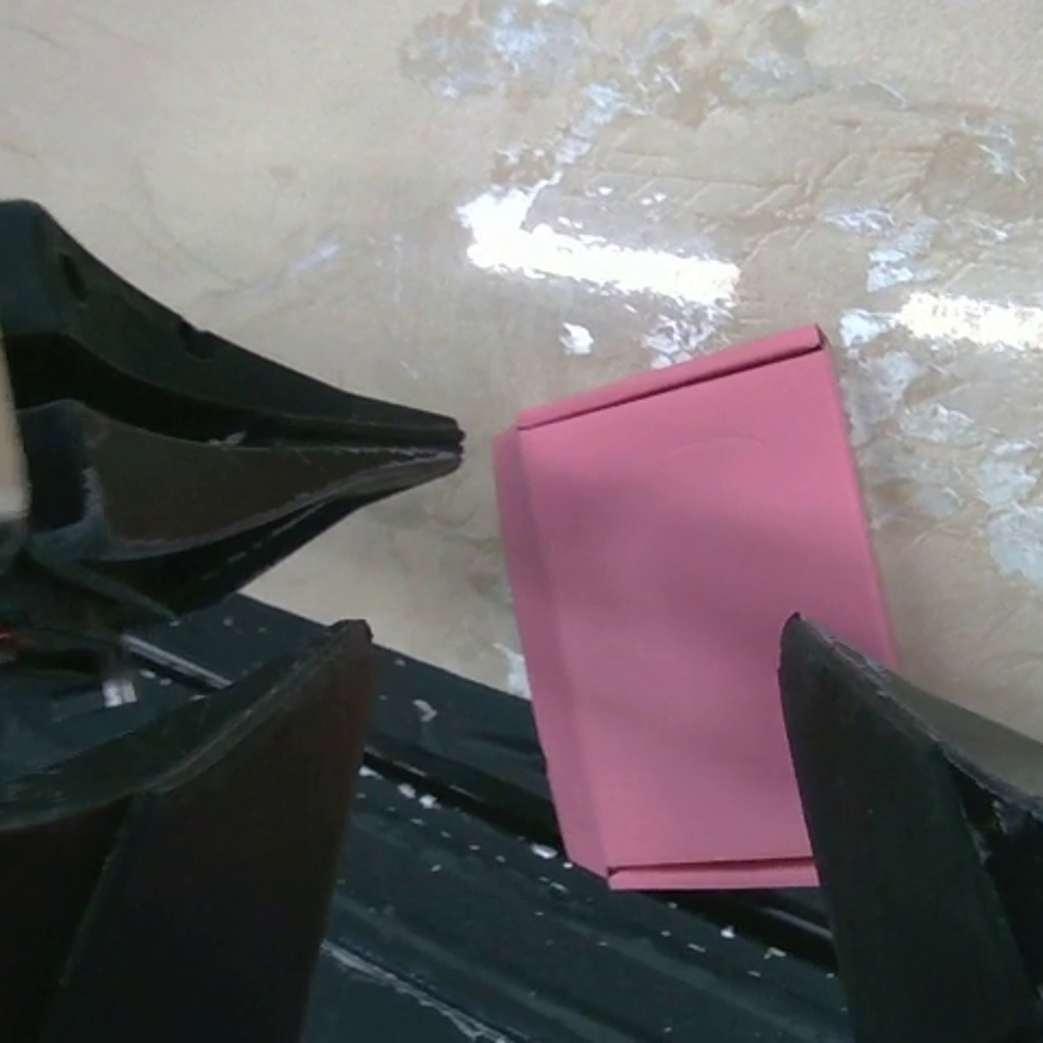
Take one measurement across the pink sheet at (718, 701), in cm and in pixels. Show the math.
Actual size: about 12.8 cm
Opposite edges: (649, 374), (757, 885)
Size in pixels = sqrt((757 - 649)^2 + (885 - 374)^2) = 522 px
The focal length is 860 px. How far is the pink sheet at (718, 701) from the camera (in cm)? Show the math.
Distance = focal length * actual size / size in pixels = 860 * 12.8 / 522 = 21.1 cm
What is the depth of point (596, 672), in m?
0.220
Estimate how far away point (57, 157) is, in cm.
33.0
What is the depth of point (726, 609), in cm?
20.7
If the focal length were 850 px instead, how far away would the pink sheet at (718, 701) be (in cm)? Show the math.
Distance = focal length * actual size / size in pixels = 850 * 12.8 / 522 = 20.8 cm
